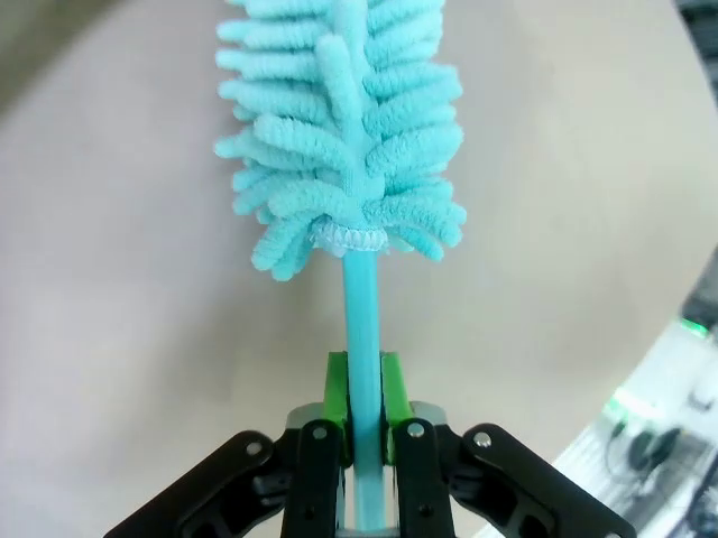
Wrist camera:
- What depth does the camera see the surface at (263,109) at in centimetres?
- 12.1 cm
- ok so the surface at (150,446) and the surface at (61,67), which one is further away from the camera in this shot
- The surface at (150,446)
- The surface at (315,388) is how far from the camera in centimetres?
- 21.5 cm
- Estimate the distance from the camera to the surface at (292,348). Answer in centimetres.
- 20.7 cm
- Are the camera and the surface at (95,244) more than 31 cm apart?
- No
